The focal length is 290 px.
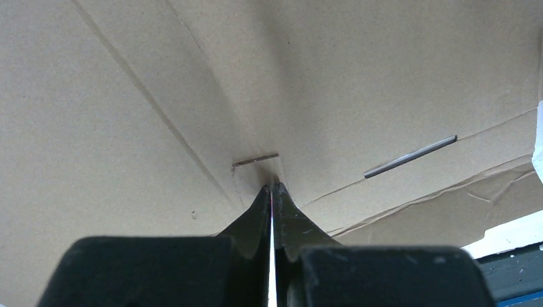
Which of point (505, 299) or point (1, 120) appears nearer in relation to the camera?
point (1, 120)

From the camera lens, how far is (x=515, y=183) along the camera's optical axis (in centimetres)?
16.9

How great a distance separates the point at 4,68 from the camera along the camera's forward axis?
0.11 m

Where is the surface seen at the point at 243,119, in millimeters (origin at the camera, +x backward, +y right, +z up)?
(-129, -12, 15)

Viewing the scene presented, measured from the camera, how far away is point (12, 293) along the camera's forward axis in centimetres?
17.4

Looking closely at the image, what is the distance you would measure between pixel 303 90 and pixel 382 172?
0.07 metres

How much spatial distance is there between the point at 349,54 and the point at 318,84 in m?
0.02

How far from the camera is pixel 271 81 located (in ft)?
0.40

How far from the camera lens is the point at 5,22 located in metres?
0.10

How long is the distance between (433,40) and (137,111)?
0.13 metres

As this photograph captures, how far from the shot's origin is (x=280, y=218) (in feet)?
0.32

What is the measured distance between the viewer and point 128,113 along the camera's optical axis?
122 mm

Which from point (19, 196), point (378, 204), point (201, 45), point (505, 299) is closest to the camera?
point (201, 45)

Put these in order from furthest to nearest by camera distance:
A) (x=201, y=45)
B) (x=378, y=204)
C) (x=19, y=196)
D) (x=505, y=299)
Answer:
(x=505, y=299) → (x=378, y=204) → (x=19, y=196) → (x=201, y=45)

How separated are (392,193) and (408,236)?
0.04 metres

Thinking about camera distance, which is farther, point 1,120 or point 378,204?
point 378,204

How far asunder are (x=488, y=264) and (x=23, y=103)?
0.964 ft

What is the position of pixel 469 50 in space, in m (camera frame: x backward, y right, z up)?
(-0.121, 0.084, 0.044)

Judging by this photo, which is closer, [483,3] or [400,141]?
[483,3]

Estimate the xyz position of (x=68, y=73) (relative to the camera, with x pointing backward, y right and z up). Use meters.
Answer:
(-0.109, -0.077, 0.030)

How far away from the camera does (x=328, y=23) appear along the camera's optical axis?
0.11 metres

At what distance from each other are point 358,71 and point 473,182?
0.10 metres

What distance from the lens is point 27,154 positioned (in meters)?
0.12
